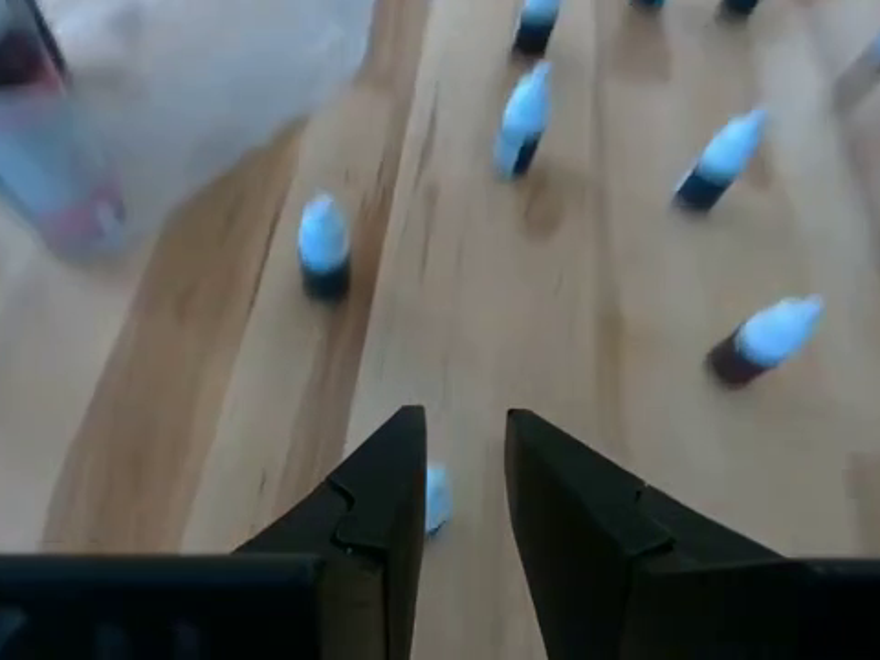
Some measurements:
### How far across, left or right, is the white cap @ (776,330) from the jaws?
Right: 112 mm

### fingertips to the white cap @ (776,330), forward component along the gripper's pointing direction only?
95 mm

